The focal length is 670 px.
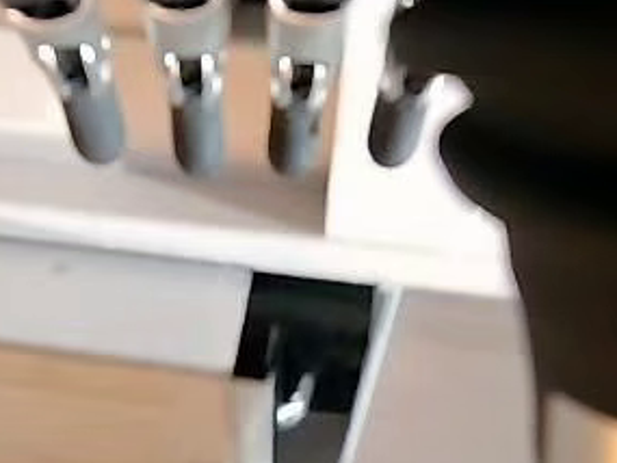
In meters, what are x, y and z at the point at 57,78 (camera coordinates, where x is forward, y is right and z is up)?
(0.160, -0.057, 0.034)

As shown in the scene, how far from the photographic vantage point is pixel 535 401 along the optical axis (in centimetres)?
8.4

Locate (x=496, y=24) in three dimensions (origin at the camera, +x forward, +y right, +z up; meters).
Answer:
(0.063, 0.016, 0.017)

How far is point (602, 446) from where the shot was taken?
2.89 inches

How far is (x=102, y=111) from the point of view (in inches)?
6.80

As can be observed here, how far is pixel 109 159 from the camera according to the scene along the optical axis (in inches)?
7.58

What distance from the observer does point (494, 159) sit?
0.226ft

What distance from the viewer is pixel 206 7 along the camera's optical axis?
156 mm

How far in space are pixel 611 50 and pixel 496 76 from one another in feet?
0.04

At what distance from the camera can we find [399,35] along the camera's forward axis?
2.99 inches

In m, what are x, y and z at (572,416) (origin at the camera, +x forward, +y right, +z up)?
(0.075, 0.030, -0.021)

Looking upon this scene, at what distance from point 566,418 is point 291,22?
0.11 metres

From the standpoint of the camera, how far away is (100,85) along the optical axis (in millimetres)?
164

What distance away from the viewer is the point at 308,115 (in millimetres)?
183
